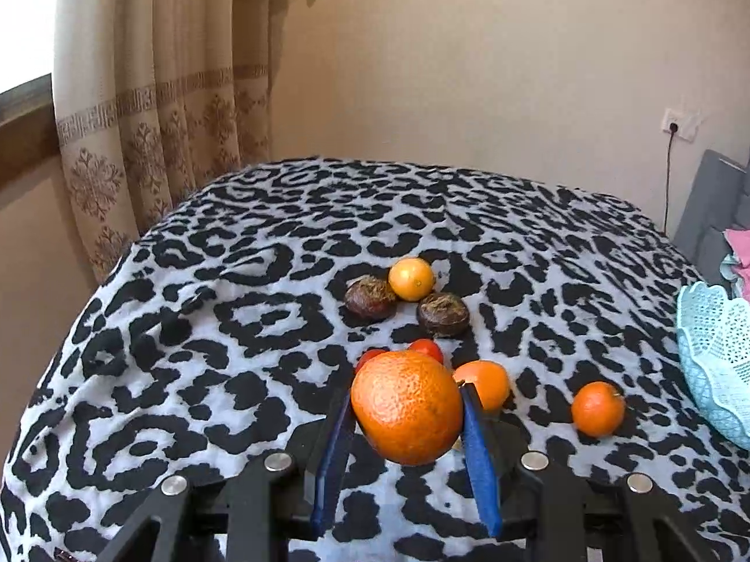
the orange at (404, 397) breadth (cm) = 3.1
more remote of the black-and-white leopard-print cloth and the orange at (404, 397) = black-and-white leopard-print cloth
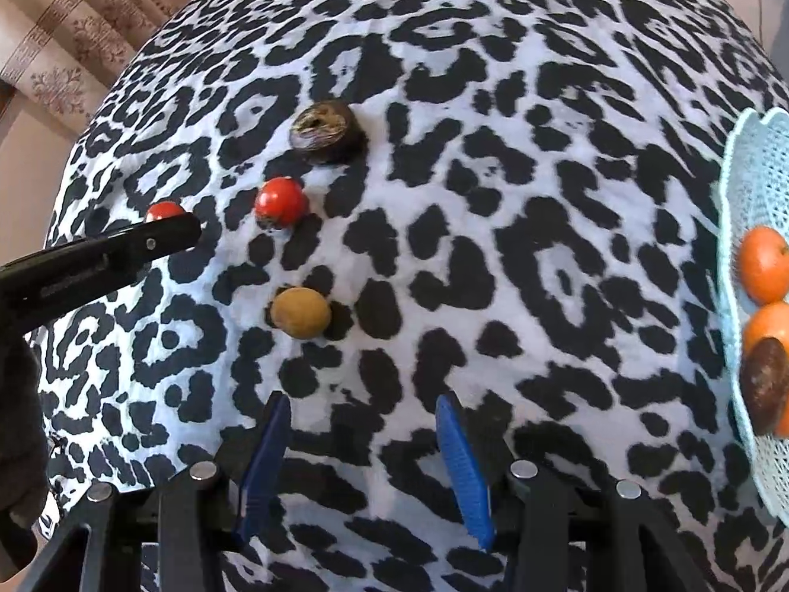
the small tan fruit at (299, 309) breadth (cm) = 2.7
